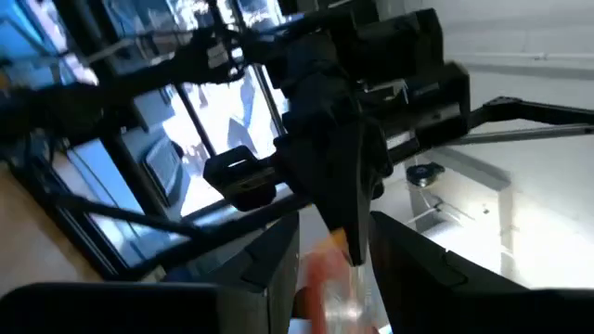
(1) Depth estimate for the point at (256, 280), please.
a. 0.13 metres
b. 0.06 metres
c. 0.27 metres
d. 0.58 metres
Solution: b
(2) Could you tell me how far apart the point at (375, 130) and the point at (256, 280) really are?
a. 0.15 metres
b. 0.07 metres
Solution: a
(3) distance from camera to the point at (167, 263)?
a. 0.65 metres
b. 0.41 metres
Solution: a
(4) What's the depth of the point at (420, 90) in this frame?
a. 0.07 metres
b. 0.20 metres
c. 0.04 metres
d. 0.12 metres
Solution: b
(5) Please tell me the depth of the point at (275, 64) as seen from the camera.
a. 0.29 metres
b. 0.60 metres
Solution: a
